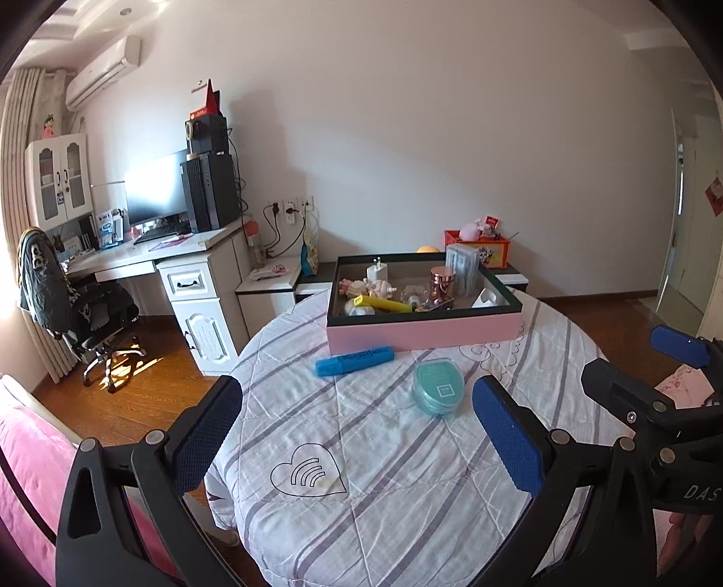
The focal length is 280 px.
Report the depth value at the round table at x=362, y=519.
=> Around 171 mm.
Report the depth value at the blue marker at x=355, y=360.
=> Around 345 mm.
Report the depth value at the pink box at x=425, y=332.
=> Around 362 mm.
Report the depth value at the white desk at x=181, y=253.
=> Around 1006 mm.
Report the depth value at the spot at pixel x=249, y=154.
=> Around 1323 mm.
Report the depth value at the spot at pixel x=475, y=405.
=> Around 104 mm.
